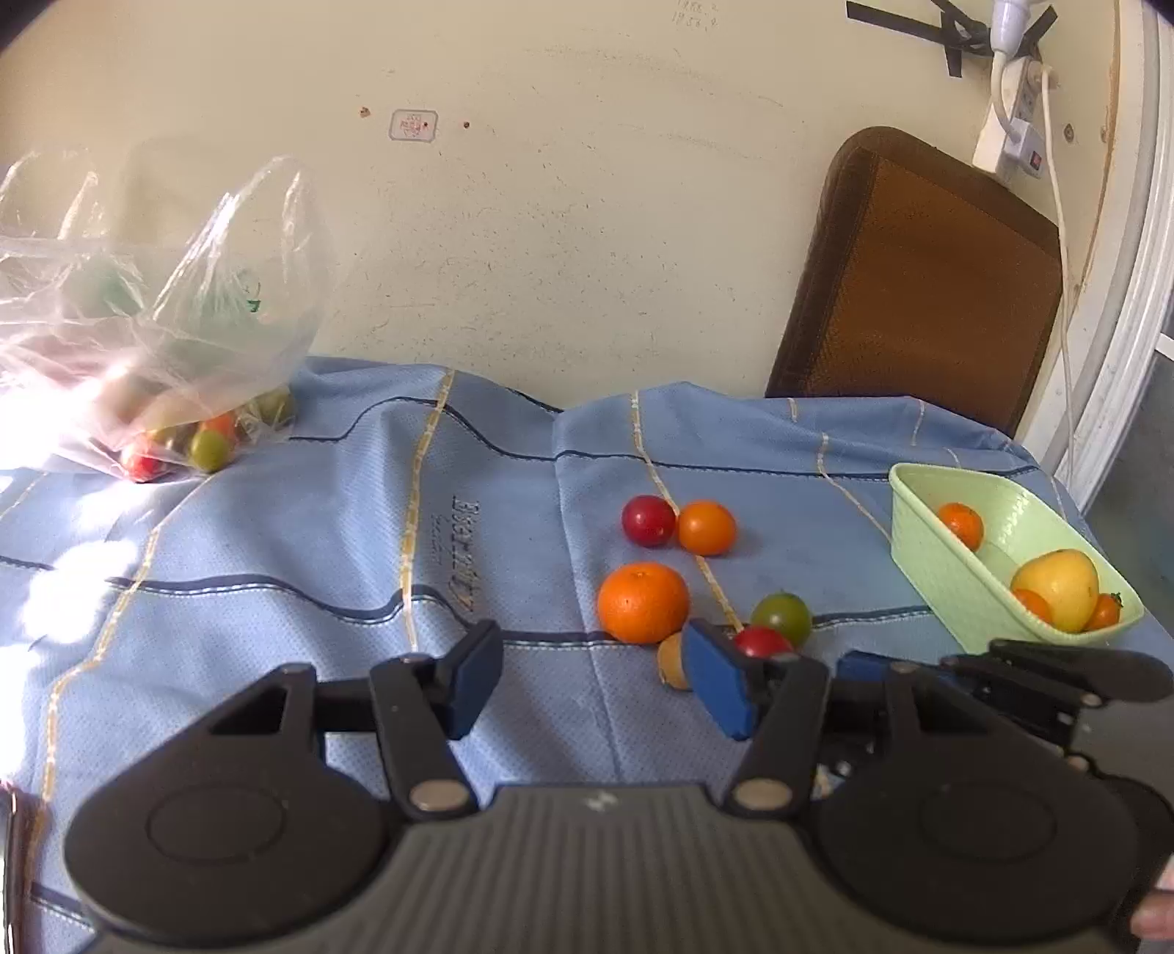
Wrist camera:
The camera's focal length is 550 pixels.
To blur out the part of the plastic bag at [185, 352] for privacy, which half of the image should I blur, left or right? Answer: left
To guard the red tomato at [650, 521] against a sideways collision with the large yellow fruit at [1062, 577], on which side of the red tomato at [650, 521] should a bumper go, right or left? Answer: right
Scanning the picture left to right like English text, which would you reach first, the large yellow fruit at [1062, 577] or the orange at [642, 604]? Answer: the orange
The plastic bag at [185, 352] would linger in the frame longest under a pan in which direction, left or right? Answer: left
